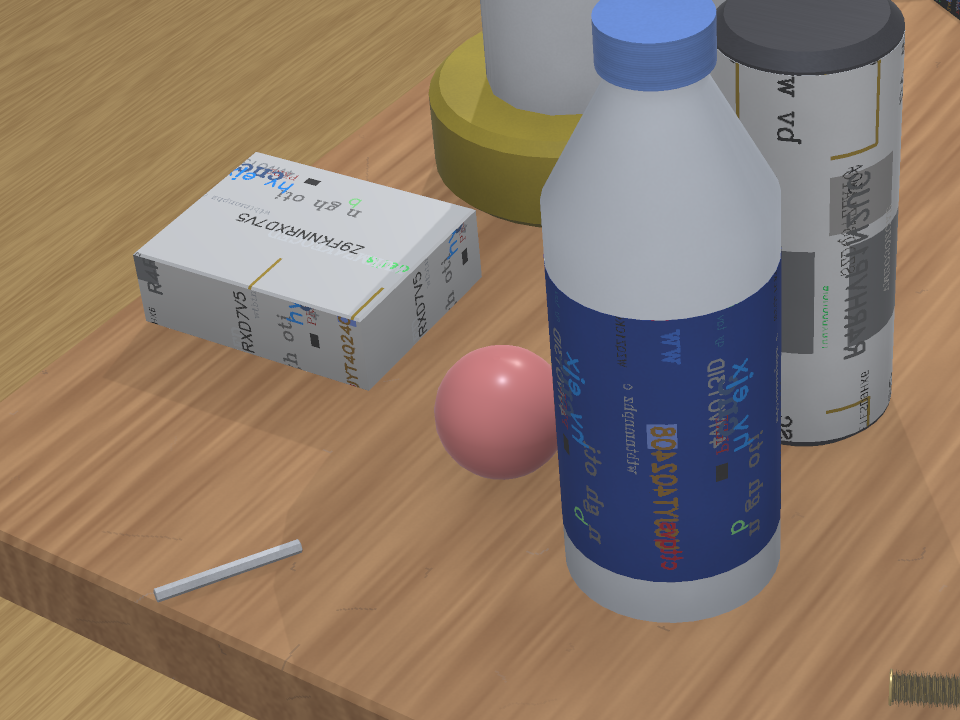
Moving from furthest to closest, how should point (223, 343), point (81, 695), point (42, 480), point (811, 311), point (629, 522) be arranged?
point (81, 695) > point (223, 343) > point (42, 480) > point (811, 311) > point (629, 522)

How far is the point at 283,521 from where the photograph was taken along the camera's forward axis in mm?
678

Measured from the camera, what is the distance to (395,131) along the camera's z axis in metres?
0.85

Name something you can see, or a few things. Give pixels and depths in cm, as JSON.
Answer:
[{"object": "ball", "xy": [498, 412], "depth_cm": 66.0}, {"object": "can", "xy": [833, 193], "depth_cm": 63.0}]

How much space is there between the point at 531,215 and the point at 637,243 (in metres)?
0.23

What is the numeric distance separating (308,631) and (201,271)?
0.487ft

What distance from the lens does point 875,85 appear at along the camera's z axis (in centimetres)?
61.5

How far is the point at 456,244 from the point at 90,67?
181.0 centimetres

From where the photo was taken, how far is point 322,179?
776 millimetres

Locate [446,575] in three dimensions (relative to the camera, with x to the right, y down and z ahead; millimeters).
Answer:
(-10, 61, 654)

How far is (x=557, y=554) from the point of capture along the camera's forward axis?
65.7 centimetres

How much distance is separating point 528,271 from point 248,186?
99 mm

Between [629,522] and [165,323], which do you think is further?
[165,323]

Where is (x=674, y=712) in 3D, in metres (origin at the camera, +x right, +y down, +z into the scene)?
(0.051, 0.092, 0.604)

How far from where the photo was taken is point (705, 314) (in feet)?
1.87

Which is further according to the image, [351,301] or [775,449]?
[351,301]

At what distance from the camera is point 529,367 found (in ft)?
2.19

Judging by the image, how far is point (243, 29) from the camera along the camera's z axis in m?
2.53
